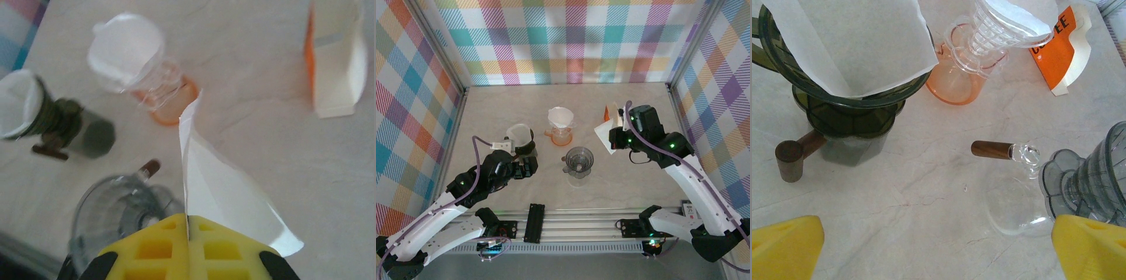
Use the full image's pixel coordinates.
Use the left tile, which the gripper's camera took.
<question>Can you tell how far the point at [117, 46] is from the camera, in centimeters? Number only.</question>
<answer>30.6</answer>
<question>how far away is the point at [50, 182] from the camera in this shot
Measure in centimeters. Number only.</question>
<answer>50.6</answer>
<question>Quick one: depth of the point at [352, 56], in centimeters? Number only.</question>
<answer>34.8</answer>
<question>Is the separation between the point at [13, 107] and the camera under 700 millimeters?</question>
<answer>yes</answer>
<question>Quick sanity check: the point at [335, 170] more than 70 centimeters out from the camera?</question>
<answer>no</answer>
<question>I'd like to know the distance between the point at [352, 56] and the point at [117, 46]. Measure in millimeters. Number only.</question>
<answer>350</answer>
